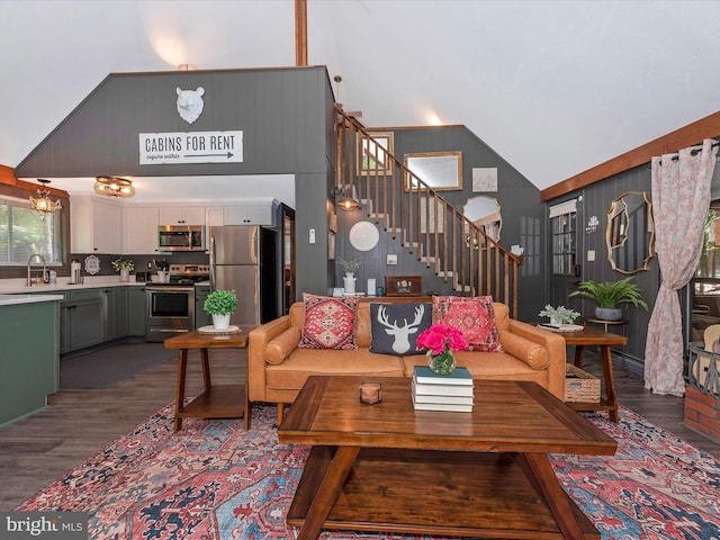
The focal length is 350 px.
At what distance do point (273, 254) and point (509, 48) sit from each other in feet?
14.6

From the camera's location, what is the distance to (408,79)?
5.29m

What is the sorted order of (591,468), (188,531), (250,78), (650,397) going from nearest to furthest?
1. (188,531)
2. (591,468)
3. (650,397)
4. (250,78)

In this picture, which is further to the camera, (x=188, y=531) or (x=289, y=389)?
(x=289, y=389)

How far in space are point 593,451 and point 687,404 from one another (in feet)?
6.84

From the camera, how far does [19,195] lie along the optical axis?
459cm

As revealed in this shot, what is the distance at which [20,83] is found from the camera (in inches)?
141

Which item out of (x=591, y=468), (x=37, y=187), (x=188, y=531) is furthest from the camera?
(x=37, y=187)

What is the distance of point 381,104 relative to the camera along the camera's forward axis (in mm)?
5906

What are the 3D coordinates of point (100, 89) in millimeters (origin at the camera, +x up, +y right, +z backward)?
(2042, -2933, -3965)

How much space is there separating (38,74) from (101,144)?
30.6 inches

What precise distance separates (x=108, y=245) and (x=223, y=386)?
4.01 metres

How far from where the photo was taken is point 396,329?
2.81m

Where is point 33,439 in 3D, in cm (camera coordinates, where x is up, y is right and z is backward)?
(-115, -222, -238)

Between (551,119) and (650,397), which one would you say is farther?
(551,119)

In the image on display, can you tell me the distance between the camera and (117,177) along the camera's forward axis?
415 centimetres

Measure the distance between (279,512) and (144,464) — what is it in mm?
986

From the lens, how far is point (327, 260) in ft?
13.1

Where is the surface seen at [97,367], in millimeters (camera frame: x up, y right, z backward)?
(-1148, -3100, -4137)

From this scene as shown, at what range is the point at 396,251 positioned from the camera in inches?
225

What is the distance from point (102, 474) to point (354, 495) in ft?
4.94

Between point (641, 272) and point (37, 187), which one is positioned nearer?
point (641, 272)

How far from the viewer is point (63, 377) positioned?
12.3ft
